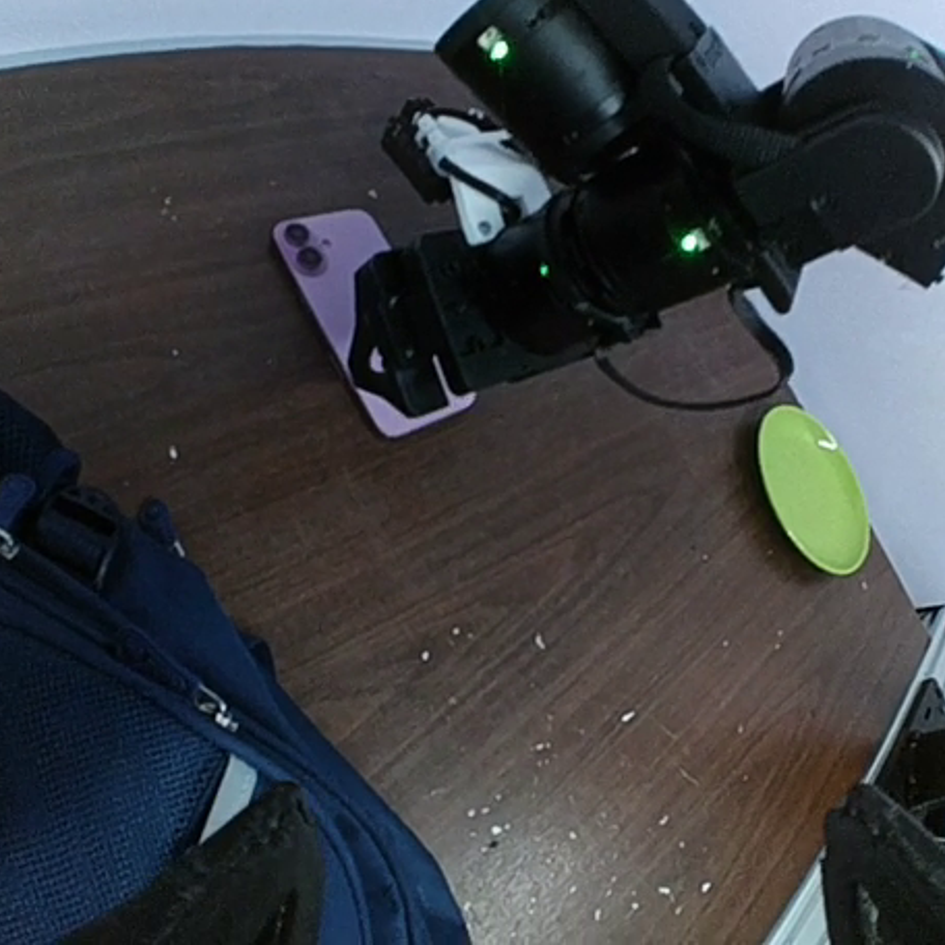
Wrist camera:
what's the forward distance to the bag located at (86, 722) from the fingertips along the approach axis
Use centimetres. Close to 3.8cm.
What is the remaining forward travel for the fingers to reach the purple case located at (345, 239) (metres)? 0.340m forward.
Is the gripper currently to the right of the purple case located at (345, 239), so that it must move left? Yes.
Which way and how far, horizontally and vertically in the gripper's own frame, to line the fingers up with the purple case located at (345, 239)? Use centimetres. Shift 13.5cm left and 5.2cm up.
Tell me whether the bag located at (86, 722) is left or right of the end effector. Looks like left.
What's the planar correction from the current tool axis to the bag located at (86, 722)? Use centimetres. It's 12.5cm left and 3.1cm down.
